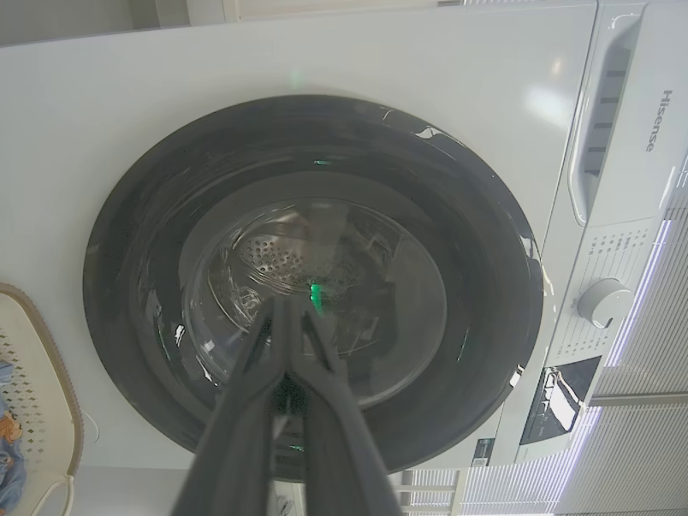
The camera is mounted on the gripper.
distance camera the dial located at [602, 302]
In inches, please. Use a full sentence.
The dial located at [602, 302] has a depth from the camera of 17.8 in.

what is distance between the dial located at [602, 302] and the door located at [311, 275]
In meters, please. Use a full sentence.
The estimated distance from the door located at [311, 275] to the dial located at [602, 302] is 0.321 m.

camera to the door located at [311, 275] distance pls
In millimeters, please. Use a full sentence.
Seen from the camera, the door located at [311, 275] lies at a depth of 501 mm.

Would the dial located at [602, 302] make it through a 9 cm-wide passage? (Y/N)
Y

